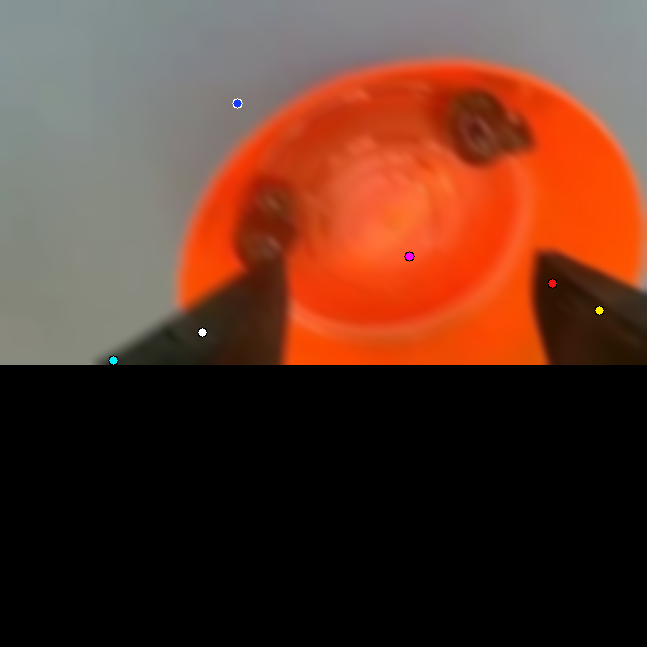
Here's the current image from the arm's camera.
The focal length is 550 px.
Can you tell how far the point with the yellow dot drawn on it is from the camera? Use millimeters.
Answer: Roughly 79 mm from the viewpoint.
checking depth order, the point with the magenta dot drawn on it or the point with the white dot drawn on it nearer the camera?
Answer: The point with the white dot drawn on it is the nearer one.
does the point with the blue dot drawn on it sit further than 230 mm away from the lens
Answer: no
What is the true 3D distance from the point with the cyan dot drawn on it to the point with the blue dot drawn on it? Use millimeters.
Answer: The distance is about 101 mm.
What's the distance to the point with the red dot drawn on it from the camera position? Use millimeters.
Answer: 95 mm, roughly.
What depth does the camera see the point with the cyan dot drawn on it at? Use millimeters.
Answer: About 66 mm from the camera.
